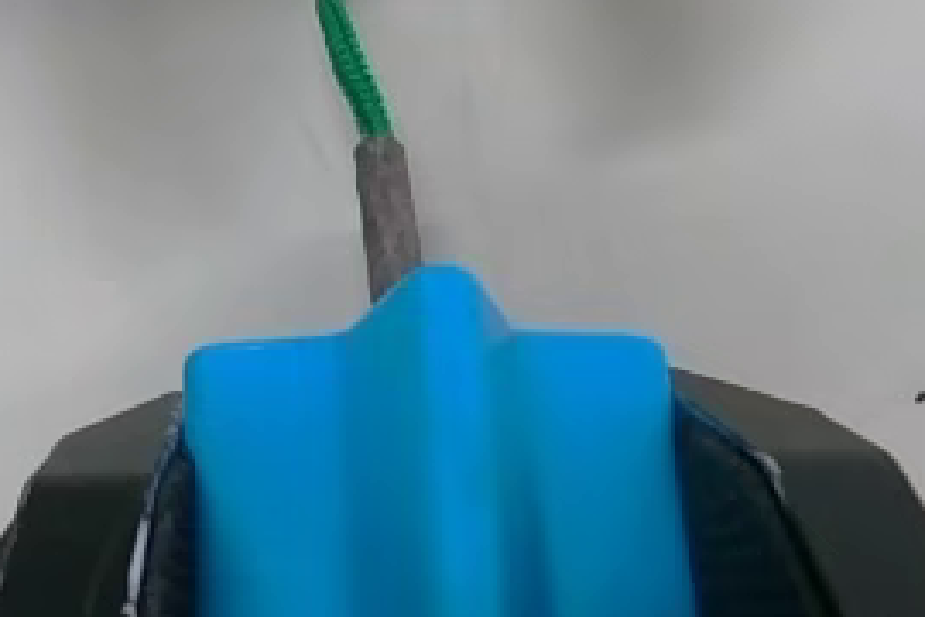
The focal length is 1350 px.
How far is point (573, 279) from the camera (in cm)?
11.2
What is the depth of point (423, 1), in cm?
12.7
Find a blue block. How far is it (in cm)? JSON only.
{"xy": [447, 591], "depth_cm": 7.3}
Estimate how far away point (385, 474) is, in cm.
7.9
